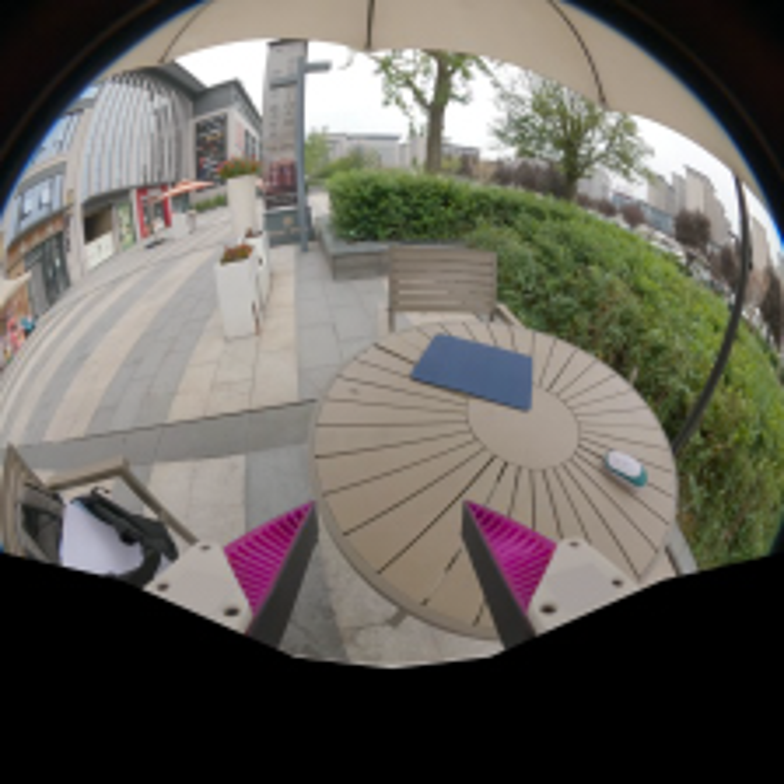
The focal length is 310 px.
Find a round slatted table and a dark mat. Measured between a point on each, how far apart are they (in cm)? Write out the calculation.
Round slatted table: at (421, 474), depth ~ 45.4 cm
Dark mat: at (474, 369), depth ~ 66.6 cm
Gap across the image ~ 22.3 cm
Depth gap = 66.6 - 45.4 = 21.2 cm
Distance = sqrt(gap across the image**2 + depth gap**2) = sqrt(22.3**2 + 21.2**2) = 30.8 cm
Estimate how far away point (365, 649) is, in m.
0.759
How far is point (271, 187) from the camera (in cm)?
391.7
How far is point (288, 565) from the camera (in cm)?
9.8
